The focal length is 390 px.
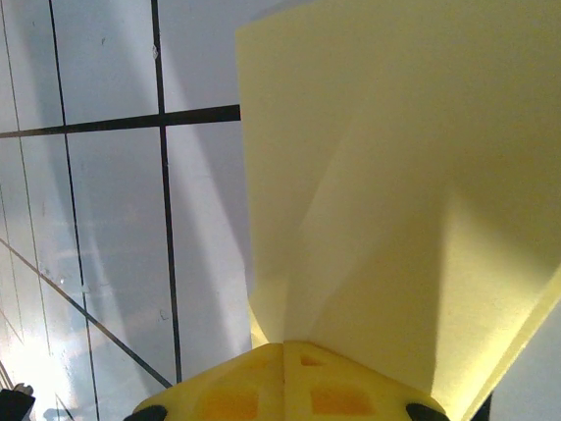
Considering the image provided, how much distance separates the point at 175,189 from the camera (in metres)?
0.124

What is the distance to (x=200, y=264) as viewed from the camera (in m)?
0.120

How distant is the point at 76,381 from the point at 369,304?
247 mm

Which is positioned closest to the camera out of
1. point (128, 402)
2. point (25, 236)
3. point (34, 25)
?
point (128, 402)

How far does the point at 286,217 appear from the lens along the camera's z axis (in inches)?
3.47

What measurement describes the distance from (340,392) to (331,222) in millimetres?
32

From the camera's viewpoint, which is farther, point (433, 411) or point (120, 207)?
point (120, 207)

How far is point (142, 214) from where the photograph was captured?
144mm

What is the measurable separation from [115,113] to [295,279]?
105mm

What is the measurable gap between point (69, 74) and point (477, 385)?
19.7cm

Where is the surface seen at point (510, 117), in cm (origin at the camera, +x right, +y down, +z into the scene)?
(3.2, -1.3, 5.5)

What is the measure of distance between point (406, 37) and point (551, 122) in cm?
2.5

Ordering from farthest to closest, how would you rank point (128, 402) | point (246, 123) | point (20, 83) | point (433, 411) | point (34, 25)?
1. point (20, 83)
2. point (34, 25)
3. point (128, 402)
4. point (246, 123)
5. point (433, 411)

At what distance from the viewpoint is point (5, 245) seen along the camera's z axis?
36.3 cm

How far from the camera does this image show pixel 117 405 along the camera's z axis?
19.5cm

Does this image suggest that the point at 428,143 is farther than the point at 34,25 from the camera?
No

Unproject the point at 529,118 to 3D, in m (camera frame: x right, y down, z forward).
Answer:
(0.034, -0.013, 0.053)

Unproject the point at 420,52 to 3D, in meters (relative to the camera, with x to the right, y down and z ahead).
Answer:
(0.022, -0.025, 0.061)

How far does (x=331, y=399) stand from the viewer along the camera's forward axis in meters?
0.070

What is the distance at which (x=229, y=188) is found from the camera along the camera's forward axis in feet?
0.341

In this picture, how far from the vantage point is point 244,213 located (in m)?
0.101

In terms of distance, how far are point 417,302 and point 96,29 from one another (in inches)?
6.04

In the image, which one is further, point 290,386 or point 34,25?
point 34,25
